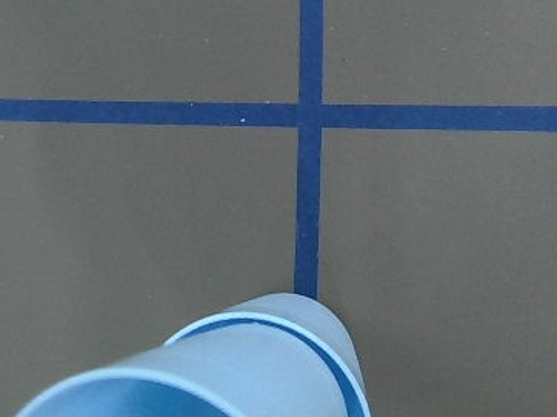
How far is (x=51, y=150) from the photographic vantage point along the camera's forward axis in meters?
0.314

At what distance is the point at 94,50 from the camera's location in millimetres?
307

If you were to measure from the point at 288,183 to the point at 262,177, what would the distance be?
0.038ft

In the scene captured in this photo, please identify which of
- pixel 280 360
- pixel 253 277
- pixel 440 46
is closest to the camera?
pixel 280 360

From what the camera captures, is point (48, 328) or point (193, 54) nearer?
point (193, 54)

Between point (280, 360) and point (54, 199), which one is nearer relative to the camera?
point (280, 360)

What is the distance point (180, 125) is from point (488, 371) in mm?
161

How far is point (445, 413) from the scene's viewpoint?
29.8 cm

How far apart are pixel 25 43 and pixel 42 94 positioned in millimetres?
24

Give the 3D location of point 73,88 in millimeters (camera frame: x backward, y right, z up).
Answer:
(-310, -91, 53)

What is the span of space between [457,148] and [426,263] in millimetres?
48

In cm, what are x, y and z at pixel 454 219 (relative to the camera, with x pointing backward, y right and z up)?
(-28.9, 7.1, -0.4)

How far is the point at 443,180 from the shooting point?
28.9 centimetres

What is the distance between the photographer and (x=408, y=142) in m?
0.289

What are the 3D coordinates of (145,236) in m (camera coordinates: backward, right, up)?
(-0.311, -0.058, -0.012)

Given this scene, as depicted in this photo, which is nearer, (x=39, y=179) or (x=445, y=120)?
(x=445, y=120)

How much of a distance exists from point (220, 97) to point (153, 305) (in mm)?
95

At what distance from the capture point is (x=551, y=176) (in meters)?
0.282

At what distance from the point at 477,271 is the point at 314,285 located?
6.6 cm

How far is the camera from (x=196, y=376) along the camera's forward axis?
6.93 inches

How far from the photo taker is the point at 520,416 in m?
0.293

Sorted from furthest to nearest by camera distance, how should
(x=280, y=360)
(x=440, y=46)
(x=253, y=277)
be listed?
(x=253, y=277) > (x=440, y=46) > (x=280, y=360)

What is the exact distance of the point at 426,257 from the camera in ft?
0.960
